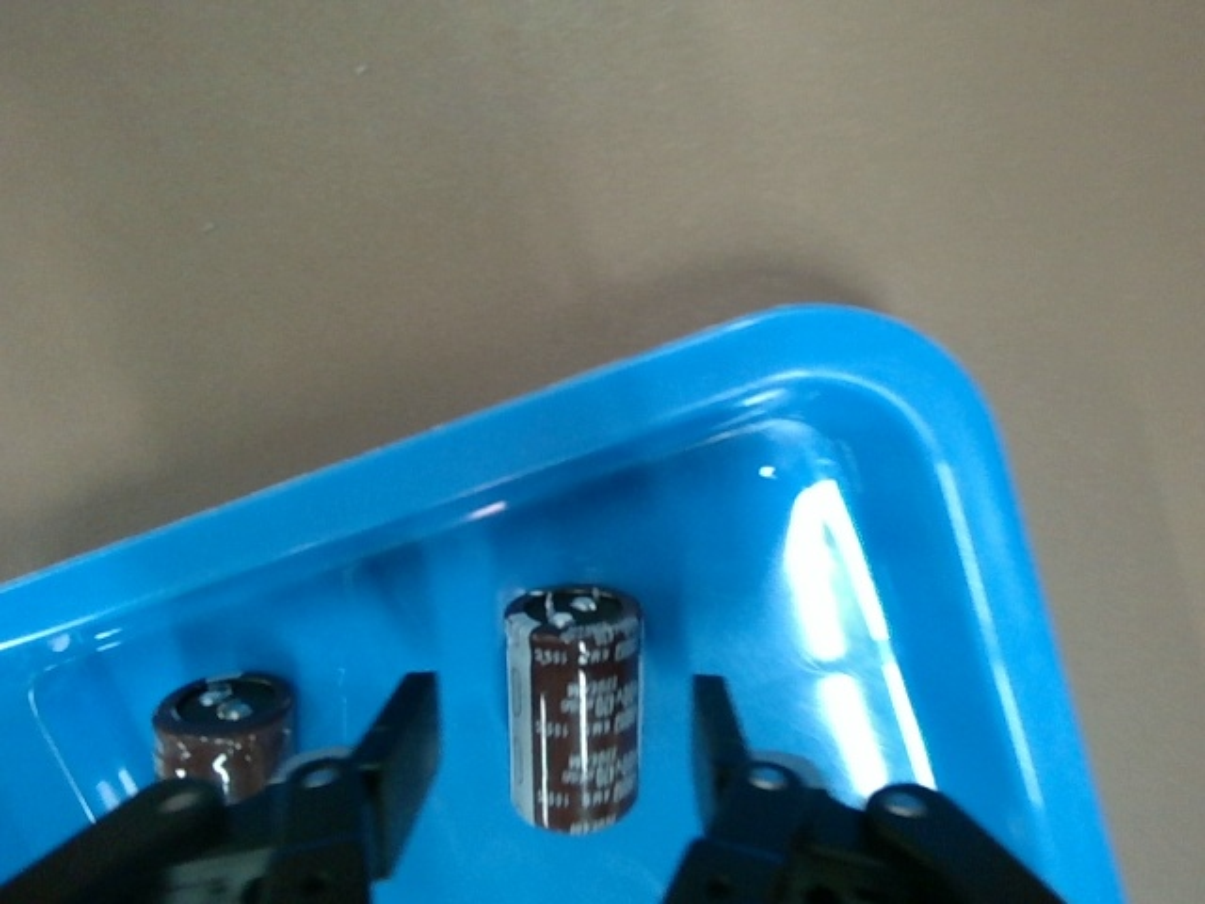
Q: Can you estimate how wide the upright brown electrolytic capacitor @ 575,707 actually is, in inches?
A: Something like 1.1 in.
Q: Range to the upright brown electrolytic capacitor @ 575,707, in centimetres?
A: Roughly 15.0 cm.
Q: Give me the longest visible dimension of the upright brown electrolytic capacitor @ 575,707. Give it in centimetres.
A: Maybe 5.2 cm.
